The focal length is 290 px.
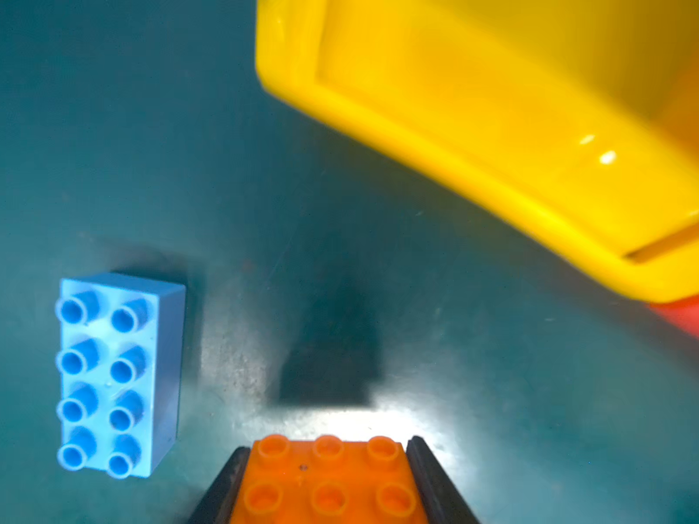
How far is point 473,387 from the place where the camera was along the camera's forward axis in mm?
119

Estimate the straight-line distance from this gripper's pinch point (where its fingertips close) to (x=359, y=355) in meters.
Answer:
0.04

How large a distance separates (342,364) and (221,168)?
0.08 metres

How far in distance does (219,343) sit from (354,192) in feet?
0.25

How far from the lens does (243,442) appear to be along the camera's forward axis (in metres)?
0.12

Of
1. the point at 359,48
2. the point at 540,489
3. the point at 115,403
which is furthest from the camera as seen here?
the point at 540,489

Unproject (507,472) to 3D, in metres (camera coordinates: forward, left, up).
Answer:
(0.124, -0.065, -0.082)

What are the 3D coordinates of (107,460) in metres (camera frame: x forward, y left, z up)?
(0.091, 0.084, -0.064)

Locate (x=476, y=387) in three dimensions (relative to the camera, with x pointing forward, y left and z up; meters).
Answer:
(0.119, -0.050, -0.047)

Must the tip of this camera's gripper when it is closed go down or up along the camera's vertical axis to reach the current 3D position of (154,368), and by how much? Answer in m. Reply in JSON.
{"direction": "up", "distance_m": 0.023}

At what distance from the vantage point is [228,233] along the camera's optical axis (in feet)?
0.35

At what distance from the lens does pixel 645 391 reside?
0.404ft

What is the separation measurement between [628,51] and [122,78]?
0.17m

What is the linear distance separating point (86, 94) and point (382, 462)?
14.8cm

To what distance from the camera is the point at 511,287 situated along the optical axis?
0.12 m

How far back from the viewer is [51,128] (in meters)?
0.10

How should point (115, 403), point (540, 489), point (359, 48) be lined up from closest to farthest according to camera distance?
point (359, 48)
point (115, 403)
point (540, 489)

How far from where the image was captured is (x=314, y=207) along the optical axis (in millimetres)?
108

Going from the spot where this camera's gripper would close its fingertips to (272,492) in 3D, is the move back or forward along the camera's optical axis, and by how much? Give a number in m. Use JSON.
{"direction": "back", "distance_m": 0.022}

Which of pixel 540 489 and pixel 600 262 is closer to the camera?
pixel 600 262

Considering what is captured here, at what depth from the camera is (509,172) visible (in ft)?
0.24

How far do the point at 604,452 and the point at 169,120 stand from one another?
0.680 ft

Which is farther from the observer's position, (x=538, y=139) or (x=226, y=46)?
(x=226, y=46)

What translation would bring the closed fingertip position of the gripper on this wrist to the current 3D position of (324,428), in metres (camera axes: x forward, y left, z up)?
(0.027, 0.001, -0.007)

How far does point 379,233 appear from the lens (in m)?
0.11

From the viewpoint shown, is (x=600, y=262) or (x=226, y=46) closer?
(x=600, y=262)

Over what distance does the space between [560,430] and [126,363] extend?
6.48 inches
